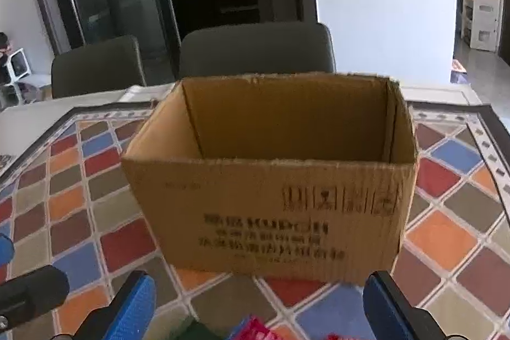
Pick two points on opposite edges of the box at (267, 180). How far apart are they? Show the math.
True size ~ 20.4 cm
Edges: (262, 276), (274, 74)
Apparent size = sqrt((274 - 262)**2 + (276 - 74)**2) = 202 px
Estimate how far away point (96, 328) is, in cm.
8.2
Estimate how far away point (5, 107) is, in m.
1.817
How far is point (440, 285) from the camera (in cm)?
28.9
